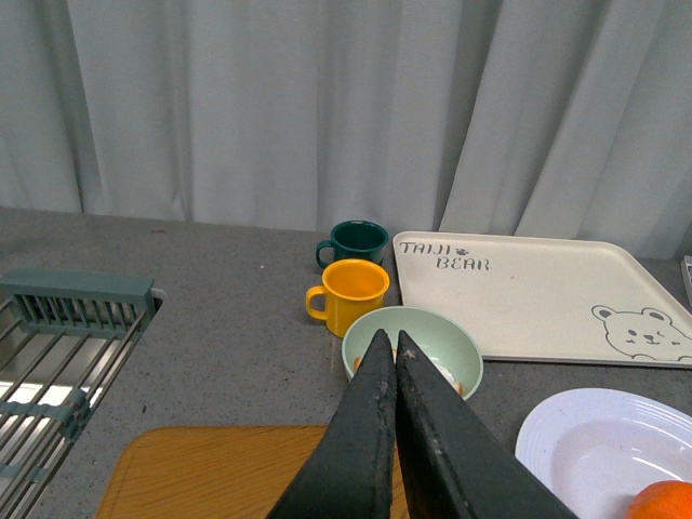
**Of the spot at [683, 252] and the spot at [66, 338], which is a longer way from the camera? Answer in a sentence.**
It's the spot at [683, 252].

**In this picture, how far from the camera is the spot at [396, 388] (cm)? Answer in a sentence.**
That's 8.3 cm.

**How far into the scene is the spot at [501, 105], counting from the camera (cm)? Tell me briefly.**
59.3 cm, roughly.

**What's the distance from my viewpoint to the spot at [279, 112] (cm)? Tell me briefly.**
Approximately 61.9 cm.

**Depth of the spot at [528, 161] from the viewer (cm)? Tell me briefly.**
65.6 cm.

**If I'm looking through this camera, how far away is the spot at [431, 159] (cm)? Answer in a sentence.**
I'd estimate 64.8 cm.

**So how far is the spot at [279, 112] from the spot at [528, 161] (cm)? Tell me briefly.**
~38.1 cm

